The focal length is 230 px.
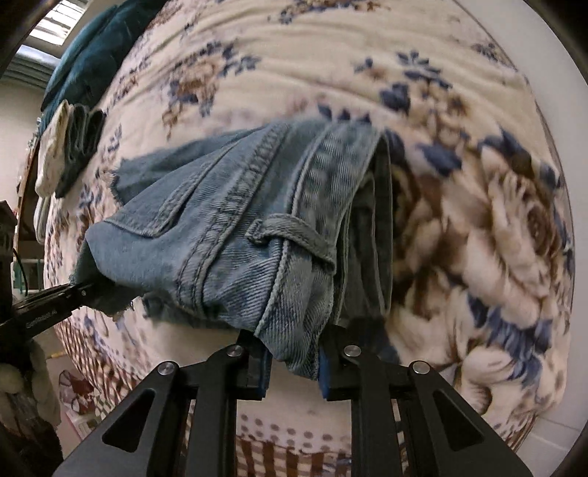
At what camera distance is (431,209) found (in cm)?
14.0

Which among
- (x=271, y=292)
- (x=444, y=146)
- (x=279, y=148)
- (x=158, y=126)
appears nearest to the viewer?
(x=271, y=292)

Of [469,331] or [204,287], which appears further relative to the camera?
[469,331]

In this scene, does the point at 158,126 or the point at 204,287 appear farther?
the point at 158,126

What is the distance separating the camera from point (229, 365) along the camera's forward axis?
0.071 metres

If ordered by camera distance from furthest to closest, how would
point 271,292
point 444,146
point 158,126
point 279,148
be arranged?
point 158,126 > point 444,146 > point 279,148 > point 271,292

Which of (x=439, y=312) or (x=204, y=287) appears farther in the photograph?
(x=439, y=312)

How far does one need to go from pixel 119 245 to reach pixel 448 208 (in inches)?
8.60

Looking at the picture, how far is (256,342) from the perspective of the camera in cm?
8.5

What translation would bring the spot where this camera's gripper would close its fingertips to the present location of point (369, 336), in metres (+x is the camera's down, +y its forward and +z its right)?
(0.030, 0.028, 0.055)

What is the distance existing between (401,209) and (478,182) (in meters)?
0.069

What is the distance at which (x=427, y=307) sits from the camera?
145mm

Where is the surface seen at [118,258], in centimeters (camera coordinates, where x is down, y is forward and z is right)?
(0.5, 10.2, -10.1)

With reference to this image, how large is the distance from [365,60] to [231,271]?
0.242 meters

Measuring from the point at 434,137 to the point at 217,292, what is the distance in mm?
184

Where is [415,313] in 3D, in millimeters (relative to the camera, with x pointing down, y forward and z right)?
(48, 148, 89)

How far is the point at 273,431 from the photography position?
0.162m

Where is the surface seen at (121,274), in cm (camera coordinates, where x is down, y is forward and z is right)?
(1.4, 10.0, -9.8)

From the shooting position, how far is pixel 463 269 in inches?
5.16

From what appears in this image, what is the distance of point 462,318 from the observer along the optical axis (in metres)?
0.130

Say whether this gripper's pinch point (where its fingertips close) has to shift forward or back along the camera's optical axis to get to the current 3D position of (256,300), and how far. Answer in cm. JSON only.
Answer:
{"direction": "back", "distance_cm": 4.7}

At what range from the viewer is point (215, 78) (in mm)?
243

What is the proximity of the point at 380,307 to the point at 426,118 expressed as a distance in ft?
0.520

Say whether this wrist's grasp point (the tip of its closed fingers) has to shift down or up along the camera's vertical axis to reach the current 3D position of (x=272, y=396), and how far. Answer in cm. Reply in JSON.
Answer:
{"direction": "down", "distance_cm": 8.9}

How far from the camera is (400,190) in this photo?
0.496ft

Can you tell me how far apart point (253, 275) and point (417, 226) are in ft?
0.398

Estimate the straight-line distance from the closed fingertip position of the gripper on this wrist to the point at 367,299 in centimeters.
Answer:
5.1
